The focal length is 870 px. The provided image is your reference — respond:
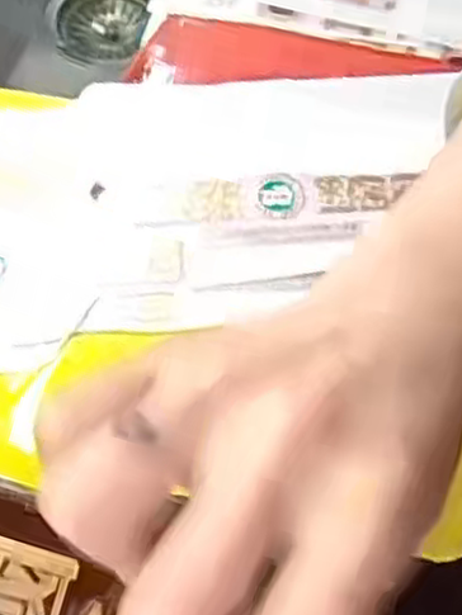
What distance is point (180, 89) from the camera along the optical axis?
19.52 inches

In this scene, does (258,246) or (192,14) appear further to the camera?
(192,14)

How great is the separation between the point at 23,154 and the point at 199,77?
109 mm

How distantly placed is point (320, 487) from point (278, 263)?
257 millimetres

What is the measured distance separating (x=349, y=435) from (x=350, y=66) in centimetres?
36.7

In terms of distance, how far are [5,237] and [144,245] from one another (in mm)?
69

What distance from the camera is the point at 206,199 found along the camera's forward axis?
0.450m

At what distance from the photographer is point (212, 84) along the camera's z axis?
49.8cm

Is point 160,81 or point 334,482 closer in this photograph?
point 334,482

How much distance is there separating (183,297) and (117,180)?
0.079m

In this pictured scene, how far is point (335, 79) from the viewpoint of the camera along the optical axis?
19.99 inches

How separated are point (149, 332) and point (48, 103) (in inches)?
6.27

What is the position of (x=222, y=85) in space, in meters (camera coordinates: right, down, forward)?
(-0.006, -0.123, 0.499)

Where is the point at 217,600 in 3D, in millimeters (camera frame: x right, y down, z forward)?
(-3, 59, 174)

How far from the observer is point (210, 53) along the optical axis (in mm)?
512

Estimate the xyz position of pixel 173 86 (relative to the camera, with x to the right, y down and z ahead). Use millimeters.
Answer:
(-33, -122, 496)

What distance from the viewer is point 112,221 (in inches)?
17.40

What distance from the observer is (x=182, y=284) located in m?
0.425

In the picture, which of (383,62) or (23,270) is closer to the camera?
(23,270)

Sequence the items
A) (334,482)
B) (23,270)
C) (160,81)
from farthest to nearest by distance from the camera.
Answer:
(160,81) > (23,270) > (334,482)

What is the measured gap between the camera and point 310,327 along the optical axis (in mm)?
222

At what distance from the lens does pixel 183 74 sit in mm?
501

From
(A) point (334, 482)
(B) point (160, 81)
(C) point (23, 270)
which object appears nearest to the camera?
(A) point (334, 482)
